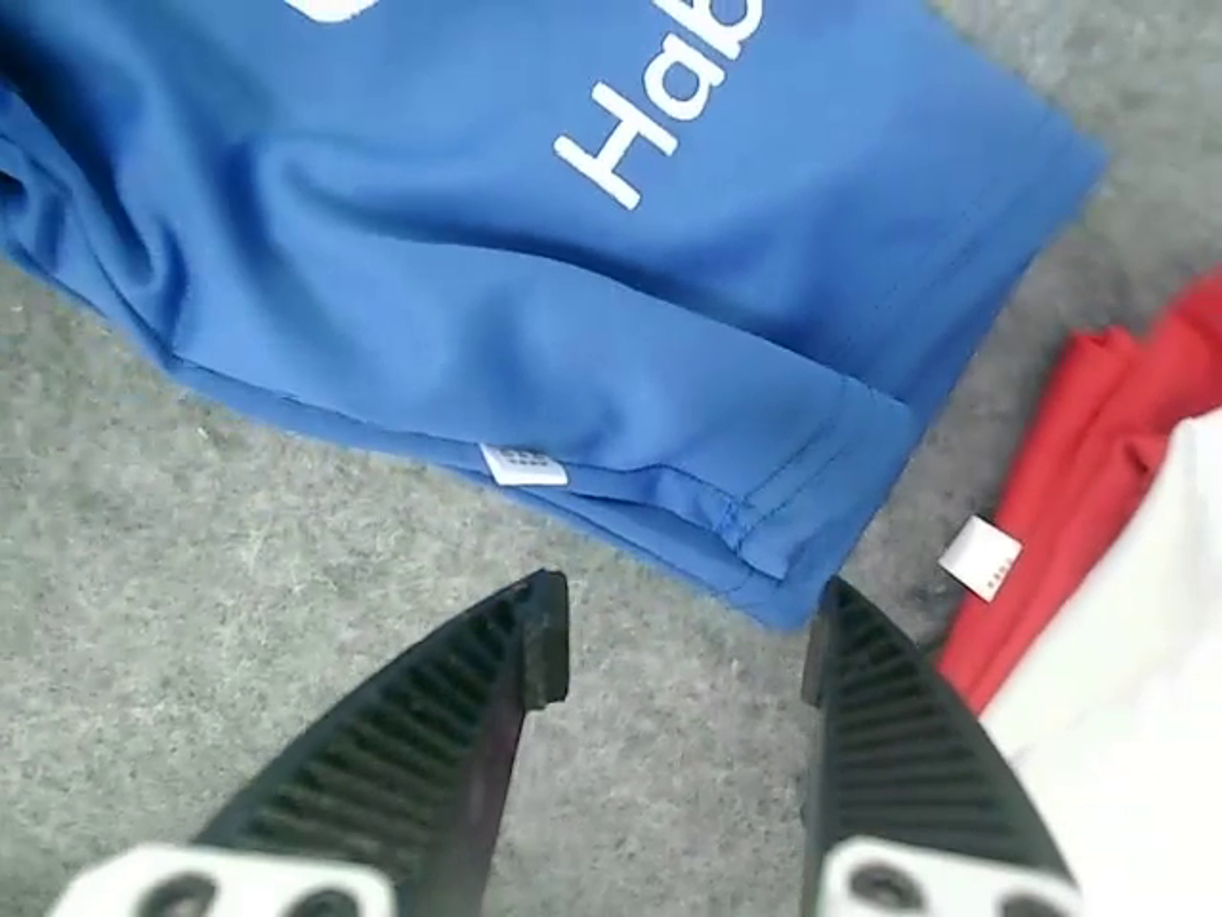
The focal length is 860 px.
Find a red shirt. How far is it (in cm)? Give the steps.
Pixel: (1089, 476)
Endpoints: (1025, 432), (1130, 515)
Size in the image = √((1130 − 1025)² + (515 − 432)²) = 134 px
Physical size ≈ 3.0 cm
Distance = focal length × physical size / size in the image = 860 × 3.0 / 134 = 19.3 cm
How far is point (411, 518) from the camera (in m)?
0.21
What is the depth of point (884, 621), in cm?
11.7
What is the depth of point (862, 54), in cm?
16.8
